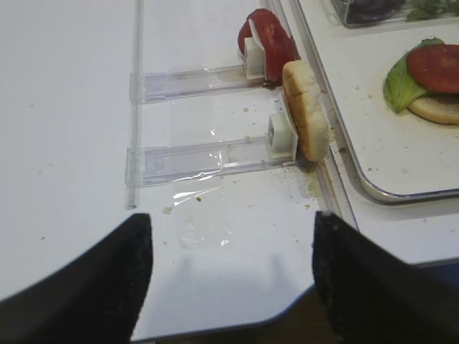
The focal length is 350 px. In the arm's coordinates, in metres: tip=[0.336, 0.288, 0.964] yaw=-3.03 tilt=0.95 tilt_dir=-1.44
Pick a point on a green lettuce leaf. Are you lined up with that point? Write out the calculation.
Green lettuce leaf: pixel (402, 89)
Going straight down, the gripper lands at: (236, 314)
Offset right in the image: about 0.165 m
Offset up in the image: about 0.195 m
Image right, in the arm's axes = (cos(yaw), sin(yaw)) = (cos(-3.03), sin(-3.03)) = (-0.994, -0.111)
Image up, in the arm's axes = (-sin(yaw), cos(yaw)) = (0.111, -0.994)
Move = offset right * image right + offset up * image up = 0.165 * (-0.994, -0.111) + 0.195 * (0.111, -0.994) = (-0.142, -0.212) m
New position = tip + move = (0.336, 0.288) + (-0.142, -0.212) = (0.194, 0.076) m
Distance to move = sqrt((-0.142)^2 + (-0.212)^2) = 0.255 m
Lined up (within 0.02 m)? 0.255 >= 0.02, so no
